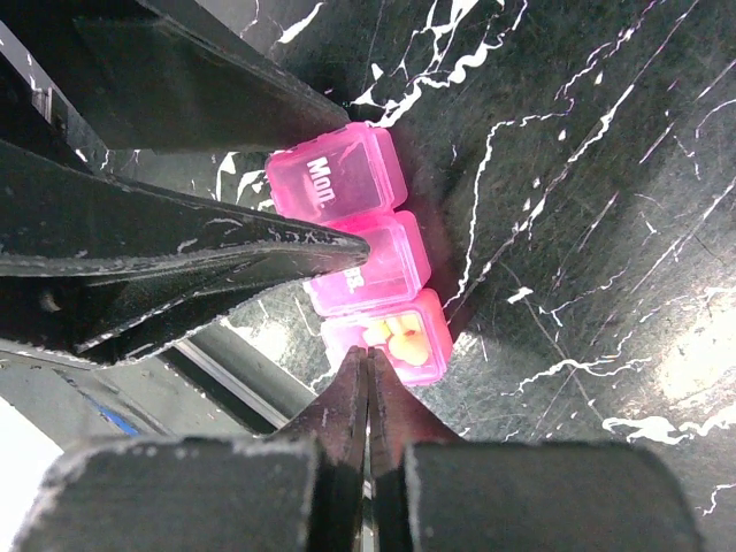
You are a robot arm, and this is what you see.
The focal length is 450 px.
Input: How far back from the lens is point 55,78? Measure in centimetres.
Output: approx. 11.3 centimetres
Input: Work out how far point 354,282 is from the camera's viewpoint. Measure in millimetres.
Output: approx. 146 millimetres
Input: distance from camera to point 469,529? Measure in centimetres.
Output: approx. 3.2 centimetres
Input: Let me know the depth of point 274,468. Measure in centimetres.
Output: approx. 3.5 centimetres
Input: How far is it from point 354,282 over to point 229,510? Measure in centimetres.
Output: approx. 11.5 centimetres
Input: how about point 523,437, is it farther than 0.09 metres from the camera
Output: yes
